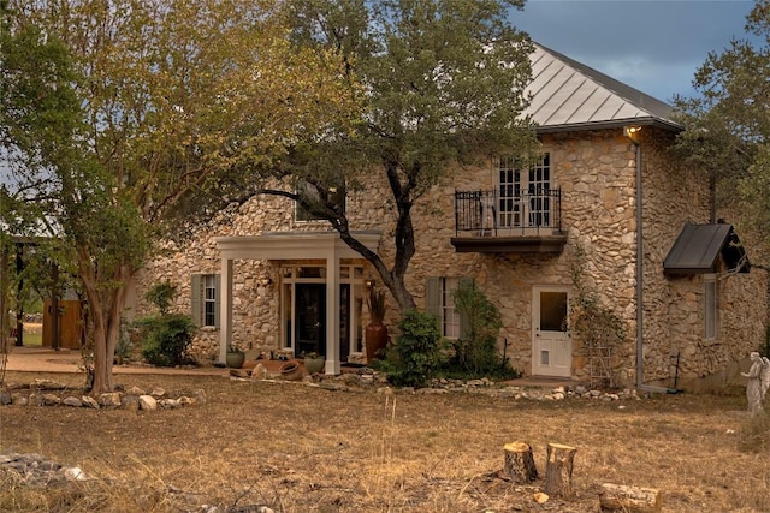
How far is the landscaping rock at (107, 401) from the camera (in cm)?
1333.6
